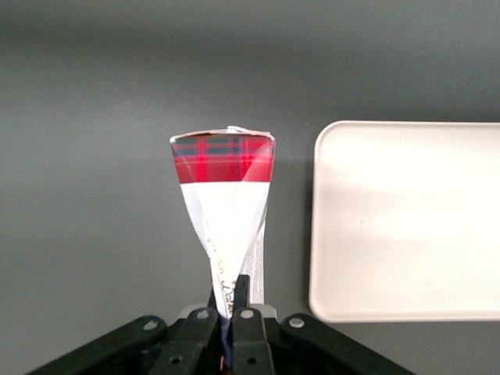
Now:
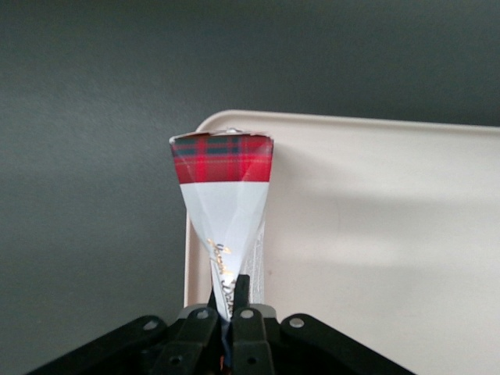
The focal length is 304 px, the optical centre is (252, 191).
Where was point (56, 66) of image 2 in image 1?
[223, 97]
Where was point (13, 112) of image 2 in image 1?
[196, 129]
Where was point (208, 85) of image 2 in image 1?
[319, 105]
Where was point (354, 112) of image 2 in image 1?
[411, 118]
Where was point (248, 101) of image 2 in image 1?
[344, 114]
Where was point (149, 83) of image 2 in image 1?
[282, 106]
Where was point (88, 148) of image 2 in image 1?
hidden
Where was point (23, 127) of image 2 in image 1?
hidden
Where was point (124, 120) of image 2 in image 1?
[266, 130]
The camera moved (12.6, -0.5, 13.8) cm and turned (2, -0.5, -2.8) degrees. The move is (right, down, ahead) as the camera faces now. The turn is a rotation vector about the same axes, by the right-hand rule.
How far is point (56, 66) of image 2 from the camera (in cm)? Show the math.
Match in image 1: (223, 97)
Lens distortion: small
Without the rotation = (223, 97) rotated by (-2, 0.5, 2.8) degrees = (230, 107)
Disparity in x = 230 - 56 = 174 px
Pixels from centre = 230 - 252 = -22 px
Depth = (focal length × move right - pixels from centre × move ahead) / disparity = (304 × 12.6 - (-22) × 13.8) / 174 = (3830.4 - (-303.6)) / 174 = 4134 / 174 = 23.8 cm
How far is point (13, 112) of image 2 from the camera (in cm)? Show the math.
Match in image 1: (196, 129)
Lens distortion: small
Without the rotation = (196, 129) rotated by (-2, 0.5, 2.8) degrees = (202, 137)
Disparity in x = 202 - 13 = 189 px
Pixels from centre = 202 - 252 = -50 px
Depth = (focal length × move right - pixels from centre × move ahead) / disparity = (304 × 12.6 - (-50) × 13.8) / 189 = (3830.4 - (-690)) / 189 = 4520.4 / 189 = 23.9 cm
